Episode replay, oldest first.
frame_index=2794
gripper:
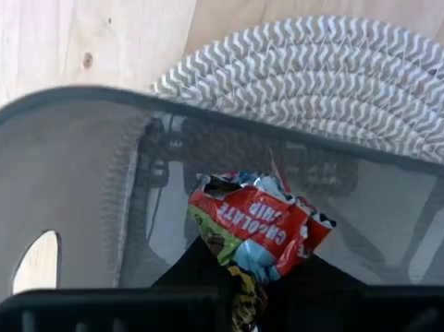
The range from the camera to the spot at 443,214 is 0.137 meters.
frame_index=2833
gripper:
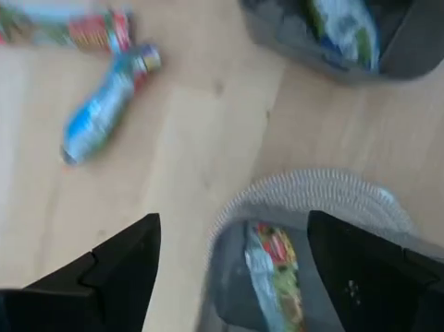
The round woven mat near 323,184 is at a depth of 0.270 meters.
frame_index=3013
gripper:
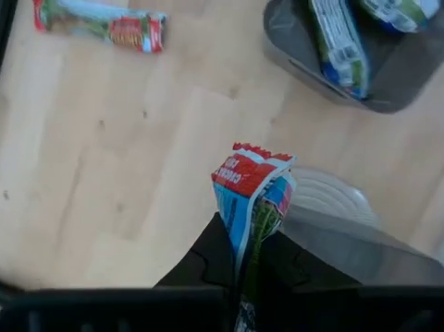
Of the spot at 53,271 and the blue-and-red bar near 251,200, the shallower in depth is the blue-and-red bar near 251,200.
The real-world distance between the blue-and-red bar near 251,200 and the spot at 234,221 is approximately 0.008 meters.
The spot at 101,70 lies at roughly 0.314 meters from the camera.
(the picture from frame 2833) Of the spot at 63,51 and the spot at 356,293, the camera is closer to the spot at 356,293.
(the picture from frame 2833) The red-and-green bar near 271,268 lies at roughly 0.261 meters from the camera.
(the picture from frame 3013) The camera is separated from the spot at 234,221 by 0.084 meters.
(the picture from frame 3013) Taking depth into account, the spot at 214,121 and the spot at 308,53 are 0.118 meters apart.
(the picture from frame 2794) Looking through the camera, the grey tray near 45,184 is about 0.132 meters away.
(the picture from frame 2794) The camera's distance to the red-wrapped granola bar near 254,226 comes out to 0.074 meters.
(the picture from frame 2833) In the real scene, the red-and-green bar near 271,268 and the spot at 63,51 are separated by 0.278 meters, point to point.
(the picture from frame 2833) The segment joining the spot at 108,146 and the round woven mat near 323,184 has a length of 0.203 meters.
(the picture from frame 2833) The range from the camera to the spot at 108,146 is 0.284 meters.
